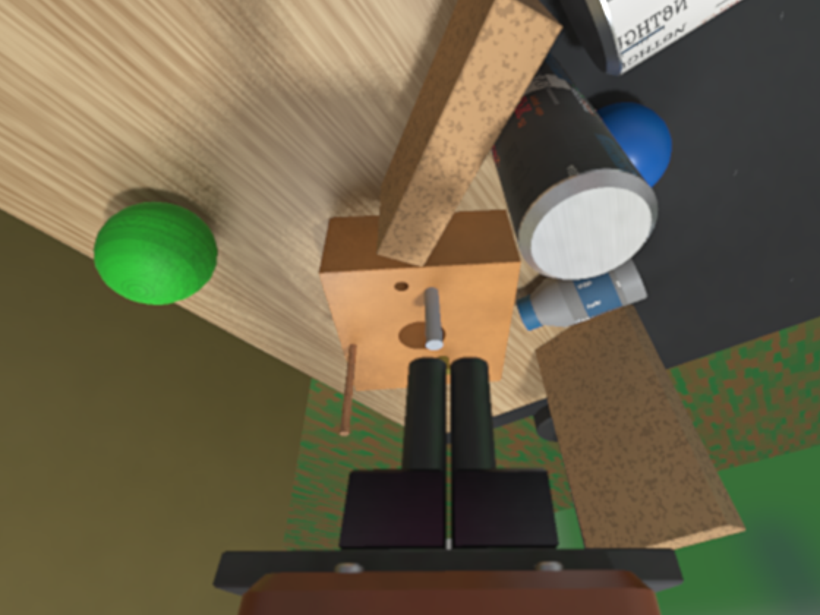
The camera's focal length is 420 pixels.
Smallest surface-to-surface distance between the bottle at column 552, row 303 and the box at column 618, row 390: 3.0 centimetres
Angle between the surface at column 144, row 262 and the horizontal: 36 deg
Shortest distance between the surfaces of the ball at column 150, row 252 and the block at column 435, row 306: 7.2 centimetres
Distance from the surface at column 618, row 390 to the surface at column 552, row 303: 9.7 centimetres
